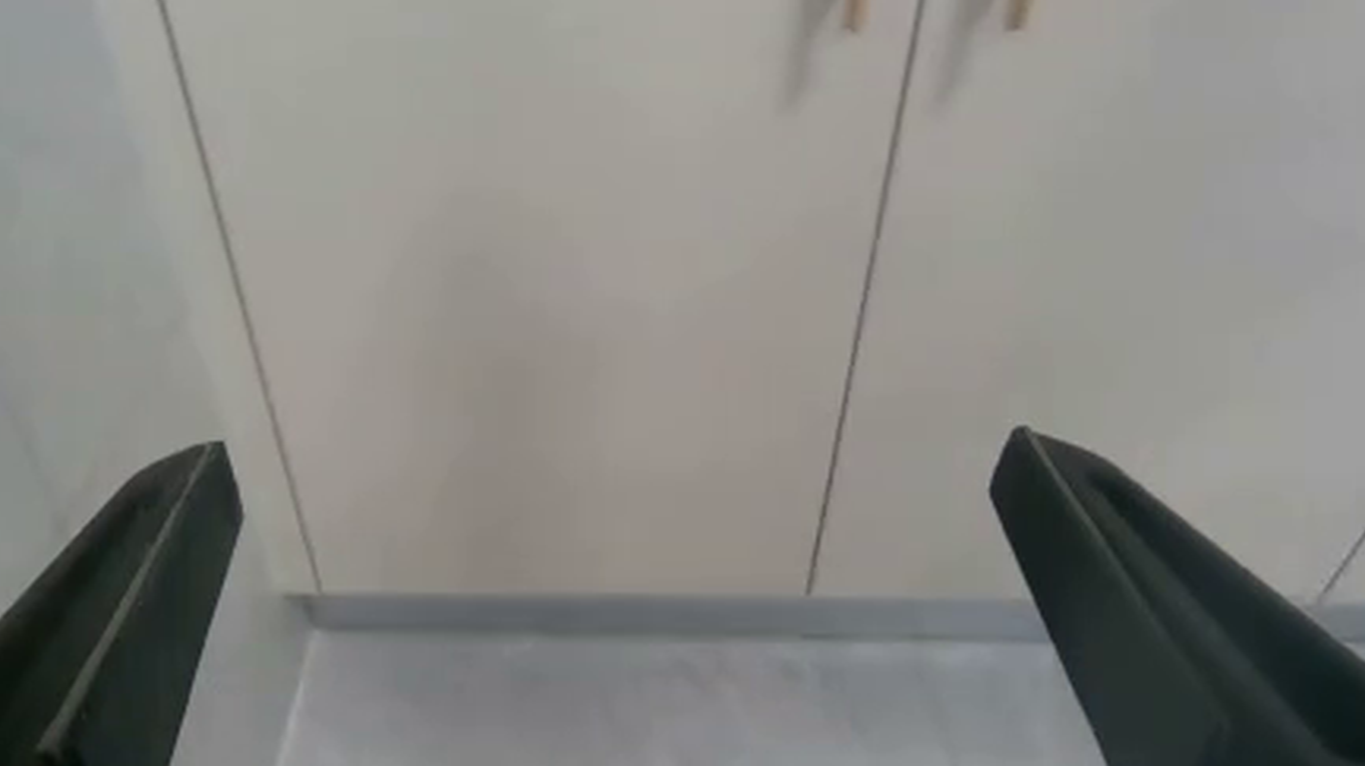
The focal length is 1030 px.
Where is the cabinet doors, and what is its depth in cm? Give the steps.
Location: (550, 222)
Opposite edges: (234, 266), (865, 266)
Size in pixels = 865 - 234 = 631 px
Real size ≈ 37.9 cm
Depth = focal length * real size / size in pixels = 1030 * 37.9 / 631 = 61.9 cm
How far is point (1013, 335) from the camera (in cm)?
63.3
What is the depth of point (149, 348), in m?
0.60
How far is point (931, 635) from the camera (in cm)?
90.9
